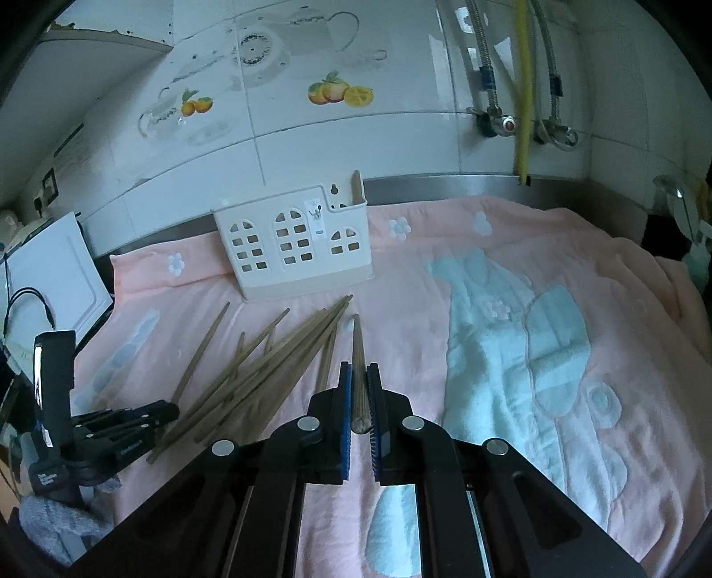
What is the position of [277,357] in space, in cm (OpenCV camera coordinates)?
(-8.1, 5.8, 27.6)

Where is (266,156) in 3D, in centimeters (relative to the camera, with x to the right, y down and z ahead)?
(-14.6, -24.1, 38.9)

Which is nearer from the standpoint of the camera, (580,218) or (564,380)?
(564,380)

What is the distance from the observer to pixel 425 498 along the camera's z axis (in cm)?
5.0

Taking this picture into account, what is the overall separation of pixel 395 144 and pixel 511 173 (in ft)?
0.725

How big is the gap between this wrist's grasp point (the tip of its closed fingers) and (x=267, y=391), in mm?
146

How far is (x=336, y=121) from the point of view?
0.361m

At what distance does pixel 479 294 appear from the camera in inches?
12.53

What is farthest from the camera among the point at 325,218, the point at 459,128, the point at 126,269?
the point at 126,269

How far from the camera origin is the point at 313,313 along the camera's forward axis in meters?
0.332

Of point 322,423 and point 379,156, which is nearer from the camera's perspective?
point 322,423

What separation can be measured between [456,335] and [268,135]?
0.402 metres

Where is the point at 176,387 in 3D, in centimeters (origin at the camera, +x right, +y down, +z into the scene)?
(-20.0, 9.6, 24.9)

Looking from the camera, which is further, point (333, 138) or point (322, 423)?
point (333, 138)

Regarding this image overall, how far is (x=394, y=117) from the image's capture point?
358 millimetres

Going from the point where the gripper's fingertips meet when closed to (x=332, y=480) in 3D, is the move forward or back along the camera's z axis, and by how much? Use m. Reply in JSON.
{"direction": "back", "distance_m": 0.066}

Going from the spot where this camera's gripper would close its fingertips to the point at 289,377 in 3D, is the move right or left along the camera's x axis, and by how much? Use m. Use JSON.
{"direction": "left", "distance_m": 0.065}

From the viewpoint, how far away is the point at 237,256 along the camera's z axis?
335 millimetres

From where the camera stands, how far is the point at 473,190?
0.399 metres

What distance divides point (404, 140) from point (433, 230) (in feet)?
0.517

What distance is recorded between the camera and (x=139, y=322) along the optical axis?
1.242ft

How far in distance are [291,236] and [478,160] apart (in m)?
0.342

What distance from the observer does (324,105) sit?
34.4 centimetres

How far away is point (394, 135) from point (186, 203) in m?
0.394

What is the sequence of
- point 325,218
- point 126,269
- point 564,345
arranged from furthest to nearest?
point 126,269
point 325,218
point 564,345

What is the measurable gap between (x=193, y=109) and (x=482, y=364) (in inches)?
21.95

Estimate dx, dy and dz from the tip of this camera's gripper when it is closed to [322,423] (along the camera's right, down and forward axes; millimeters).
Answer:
(-11, 0, -52)
